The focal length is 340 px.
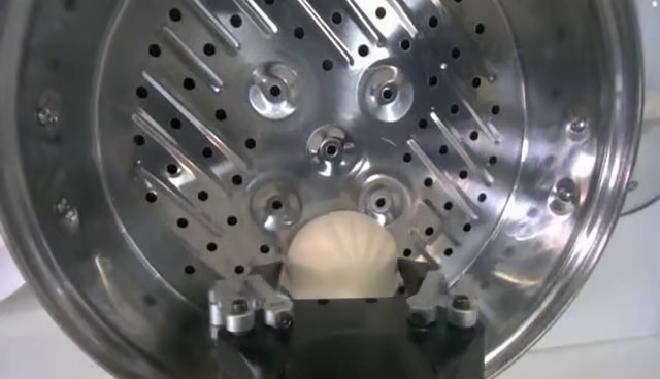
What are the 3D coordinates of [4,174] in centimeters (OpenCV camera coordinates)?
(-12.9, -0.8, 13.2)

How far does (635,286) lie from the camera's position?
1.622 feet

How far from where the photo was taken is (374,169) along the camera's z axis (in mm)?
227

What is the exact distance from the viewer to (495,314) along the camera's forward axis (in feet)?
0.717

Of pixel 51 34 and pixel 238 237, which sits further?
pixel 238 237

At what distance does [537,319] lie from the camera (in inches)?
7.81

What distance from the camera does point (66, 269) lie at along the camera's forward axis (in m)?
0.151

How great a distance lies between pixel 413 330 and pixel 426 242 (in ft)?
0.349

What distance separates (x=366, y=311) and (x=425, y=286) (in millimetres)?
36

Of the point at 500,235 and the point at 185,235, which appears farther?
the point at 500,235

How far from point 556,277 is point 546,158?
80mm

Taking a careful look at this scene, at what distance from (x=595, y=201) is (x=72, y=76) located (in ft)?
0.952

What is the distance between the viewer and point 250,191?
217 millimetres

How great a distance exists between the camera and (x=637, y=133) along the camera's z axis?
0.612ft

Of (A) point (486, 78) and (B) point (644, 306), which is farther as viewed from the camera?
(B) point (644, 306)

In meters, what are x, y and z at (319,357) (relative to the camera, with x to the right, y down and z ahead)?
(-0.005, 0.062, 0.129)

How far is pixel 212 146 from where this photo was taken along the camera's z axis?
0.207 metres

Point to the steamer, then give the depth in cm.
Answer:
[124, 124], 19.3 cm
